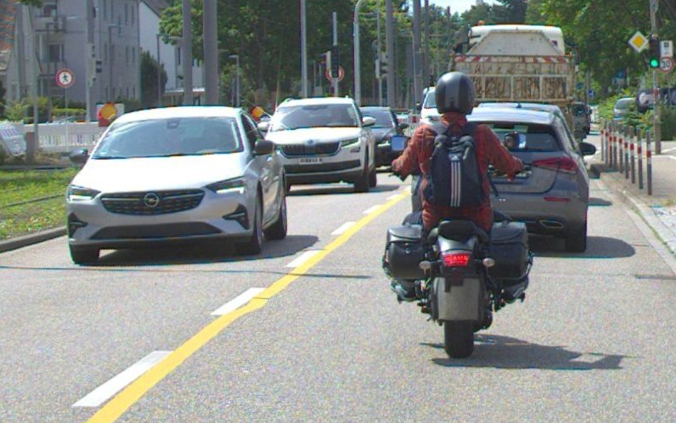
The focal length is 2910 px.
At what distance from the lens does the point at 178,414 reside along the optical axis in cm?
1341

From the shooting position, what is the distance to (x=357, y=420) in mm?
13173

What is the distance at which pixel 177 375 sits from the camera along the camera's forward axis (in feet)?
49.9

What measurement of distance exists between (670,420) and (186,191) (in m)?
15.0

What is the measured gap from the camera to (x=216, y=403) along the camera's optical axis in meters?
13.9

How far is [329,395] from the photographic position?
14332 millimetres

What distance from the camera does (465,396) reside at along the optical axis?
47.0ft

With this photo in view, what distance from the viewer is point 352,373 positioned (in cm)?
1545

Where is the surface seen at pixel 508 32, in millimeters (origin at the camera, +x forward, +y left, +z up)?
(63890, -3748, 3904)

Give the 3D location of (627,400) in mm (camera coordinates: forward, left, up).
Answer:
(14255, -1418, -923)

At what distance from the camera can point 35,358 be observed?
16.5 meters

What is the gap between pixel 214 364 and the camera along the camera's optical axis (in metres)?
15.8

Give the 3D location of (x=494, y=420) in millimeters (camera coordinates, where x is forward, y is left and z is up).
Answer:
(13263, -713, -943)
